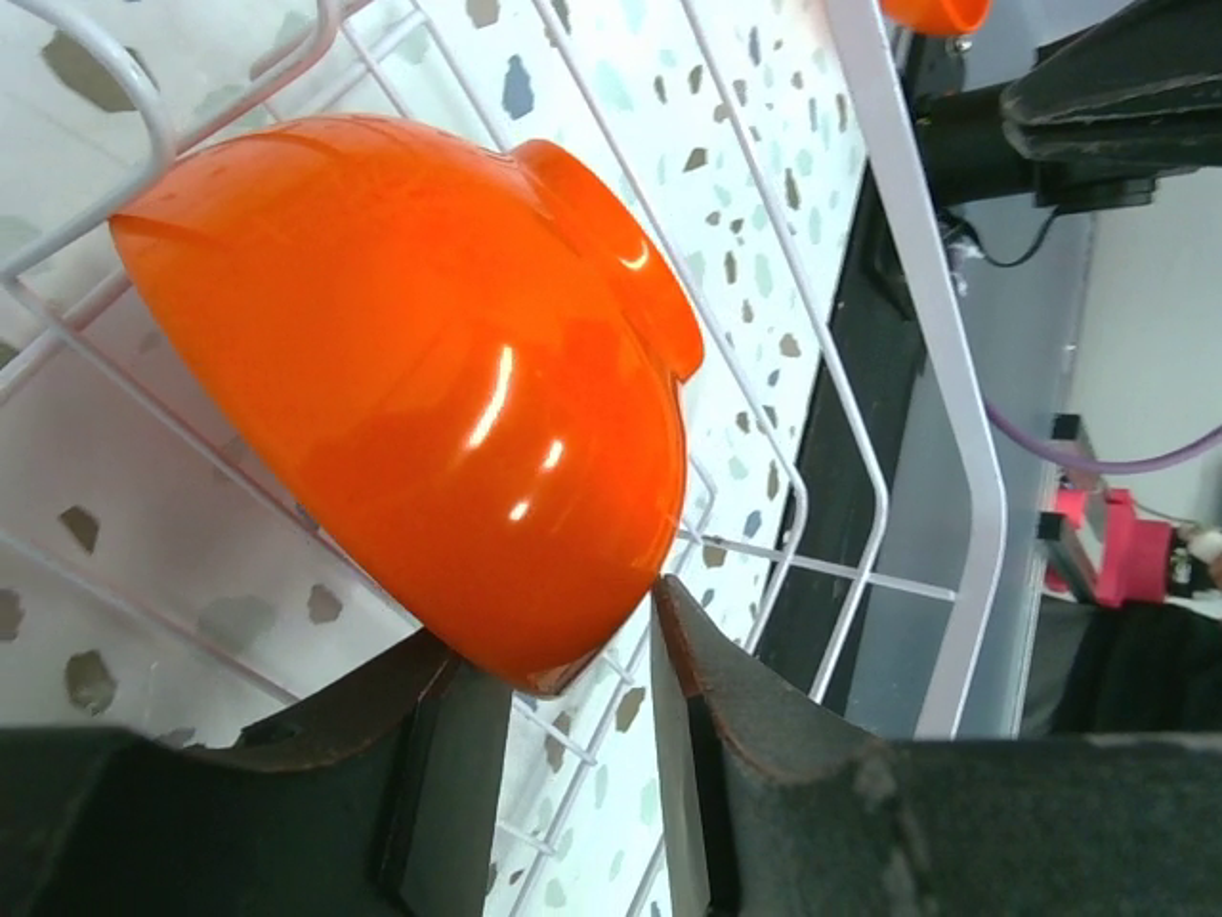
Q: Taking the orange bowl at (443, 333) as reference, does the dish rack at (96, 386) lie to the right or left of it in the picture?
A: left
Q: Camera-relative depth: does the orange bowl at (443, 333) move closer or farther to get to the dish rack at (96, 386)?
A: farther
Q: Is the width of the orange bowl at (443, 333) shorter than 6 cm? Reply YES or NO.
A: NO
